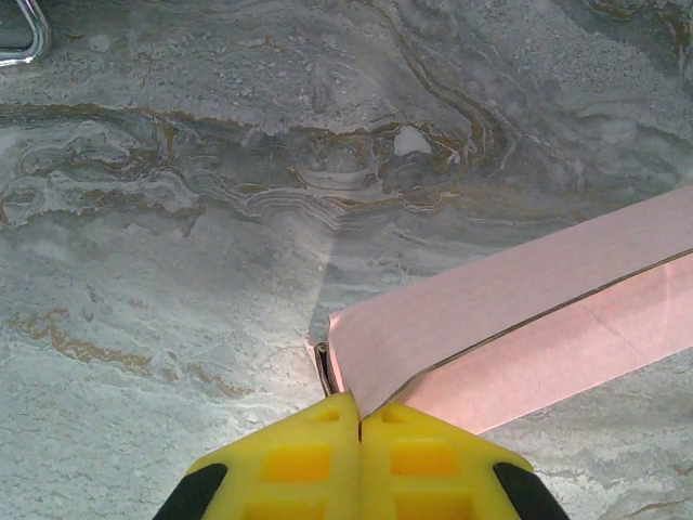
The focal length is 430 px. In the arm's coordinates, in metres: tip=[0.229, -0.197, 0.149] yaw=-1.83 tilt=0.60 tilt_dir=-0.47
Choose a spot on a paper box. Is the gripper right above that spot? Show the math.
Paper box: pixel (520, 314)
Spot straight below the gripper: (321, 360)
Gap right in the picture ≈ 0.047 m
Gap up in the picture ≈ 0.024 m
Picture right, in the arm's axes = (cos(yaw), sin(yaw)) = (cos(-1.83), sin(-1.83)) = (-0.256, -0.967)
Picture up, in the arm's axes = (-sin(yaw), cos(yaw)) = (0.967, -0.256)
Move = gap right × picture right + gap up × picture up = 0.047 × (-0.256, -0.967) + 0.024 × (0.967, -0.256) = (0.011, -0.052) m
Target = tip + move = (0.229, -0.197) + (0.011, -0.052) = (0.240, -0.249) m
Length of the move = √(0.011² + (-0.052)²) = 0.053 m
Lined up (within 0.02 m)? 0.053 ≥ 0.02, so no
